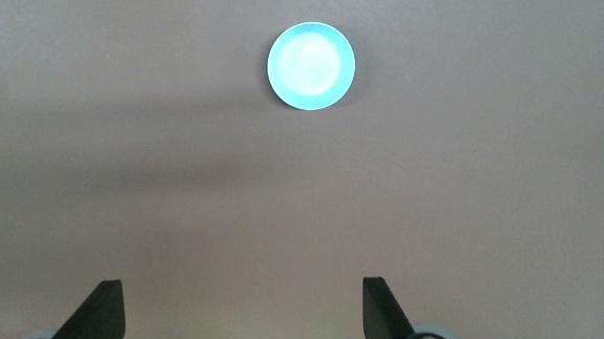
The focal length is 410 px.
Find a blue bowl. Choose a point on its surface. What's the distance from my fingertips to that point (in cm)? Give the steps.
Where the fingertips would meet: at (243, 284), depth ≈ 16.4 cm
Blue bowl: at (311, 59), depth ≈ 59.1 cm
Forward = object depth − fingertip depth = 59.1 − 16.4 = 42.7 cm
Right of the fingertips ≈ 7.0 cm
Down from the fingertips ≈ -17.3 cm
Total distance = √(forward² + right² + down²) = √(42.7² + 7.0² + (-17.3)²) = 46.6 cm
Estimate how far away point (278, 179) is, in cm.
63.7
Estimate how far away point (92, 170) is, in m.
0.643
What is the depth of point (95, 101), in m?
0.617
